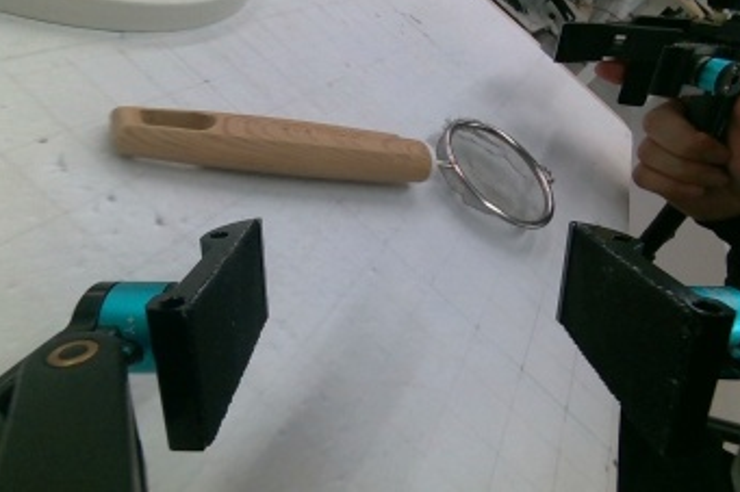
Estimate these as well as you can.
How broad is the wooden handle?
(1) 4.0 centimeters (2) 1.8 centimeters
Answer: 2
What is the length of the wooden handle at its widest or tallest, whichever is longer?
(1) 11.8 centimeters (2) 6.1 centimeters
Answer: 1
How far does the camera sit from the wooden handle?
(1) 15.6 centimeters (2) 27.6 centimeters (3) 48.7 centimeters
Answer: 1
